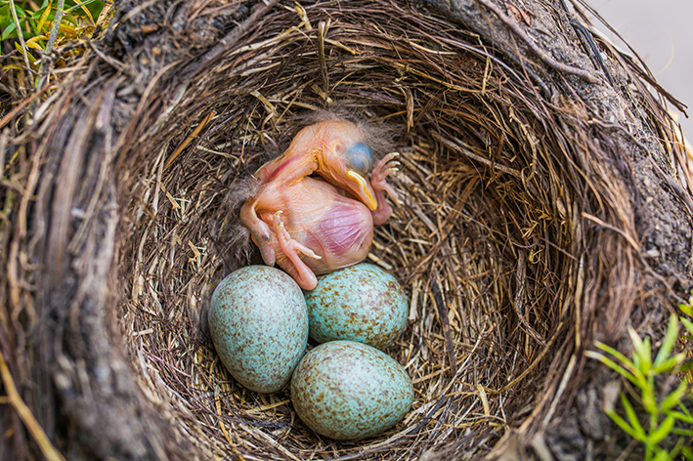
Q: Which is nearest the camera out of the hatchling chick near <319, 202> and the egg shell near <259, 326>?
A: egg shell
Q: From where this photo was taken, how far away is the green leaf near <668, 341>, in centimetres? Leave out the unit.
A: 9.1
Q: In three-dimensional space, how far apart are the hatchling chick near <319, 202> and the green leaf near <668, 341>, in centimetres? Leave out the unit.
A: 8.3
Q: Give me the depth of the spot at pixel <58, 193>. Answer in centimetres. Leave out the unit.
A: 9.1
